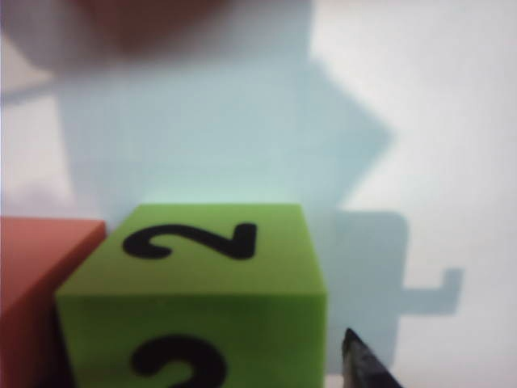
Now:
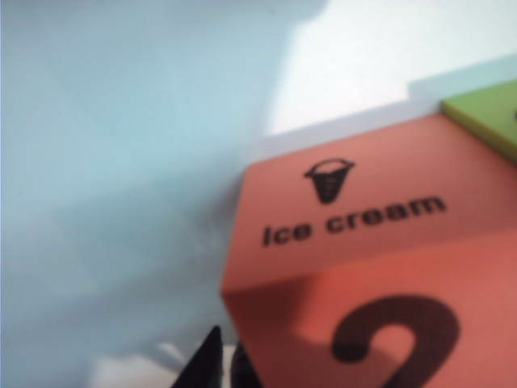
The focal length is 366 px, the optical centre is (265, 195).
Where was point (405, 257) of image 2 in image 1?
out of view
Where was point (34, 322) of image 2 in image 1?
out of view
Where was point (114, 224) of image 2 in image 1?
out of view
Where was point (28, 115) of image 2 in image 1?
out of view
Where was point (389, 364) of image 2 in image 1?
out of view
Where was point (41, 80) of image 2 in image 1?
out of view
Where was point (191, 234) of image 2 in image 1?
out of view
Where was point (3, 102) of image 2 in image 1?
out of view
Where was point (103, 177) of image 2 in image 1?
out of view
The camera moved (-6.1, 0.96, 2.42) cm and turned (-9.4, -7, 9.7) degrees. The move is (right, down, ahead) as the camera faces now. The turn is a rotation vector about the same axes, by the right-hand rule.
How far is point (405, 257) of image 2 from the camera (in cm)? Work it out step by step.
Same point in image 1: out of view, so can't triangulate
Depth ~ 5.3 cm
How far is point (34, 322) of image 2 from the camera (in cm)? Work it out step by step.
Same point in image 1: out of view, so can't triangulate
Depth ~ 13.2 cm
